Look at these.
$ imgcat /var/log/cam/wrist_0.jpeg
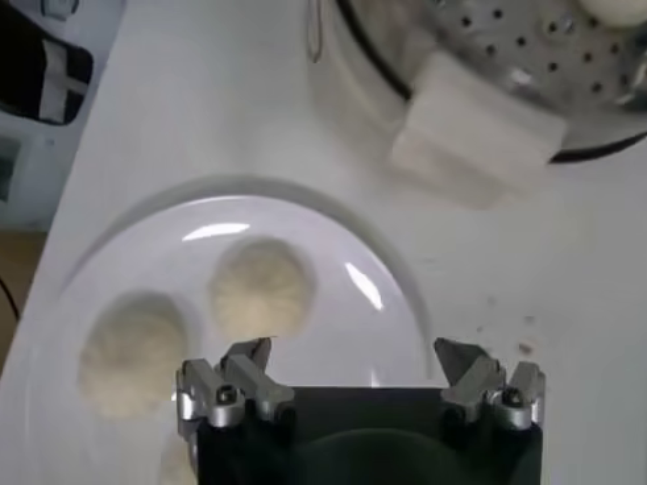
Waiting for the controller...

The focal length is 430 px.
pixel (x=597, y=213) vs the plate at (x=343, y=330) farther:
pixel (x=597, y=213)
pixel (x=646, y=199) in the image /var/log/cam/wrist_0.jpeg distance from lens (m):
0.454
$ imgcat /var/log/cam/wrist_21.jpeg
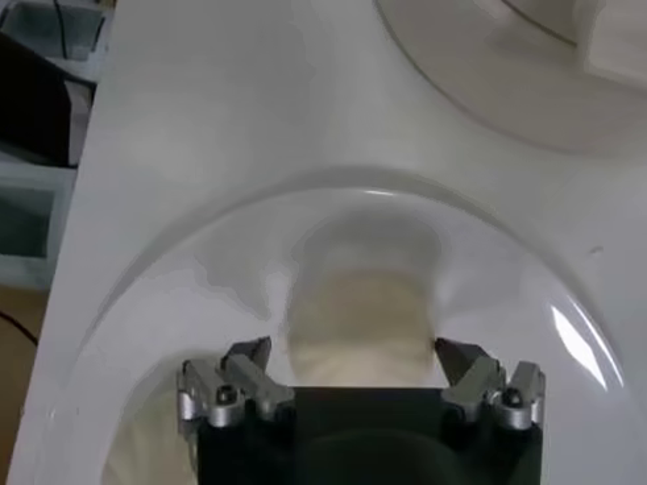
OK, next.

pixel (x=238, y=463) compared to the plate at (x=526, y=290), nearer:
pixel (x=238, y=463)
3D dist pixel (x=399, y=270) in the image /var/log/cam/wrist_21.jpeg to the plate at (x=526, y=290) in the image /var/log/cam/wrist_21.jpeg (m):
0.074
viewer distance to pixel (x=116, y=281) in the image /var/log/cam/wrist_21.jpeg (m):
0.260
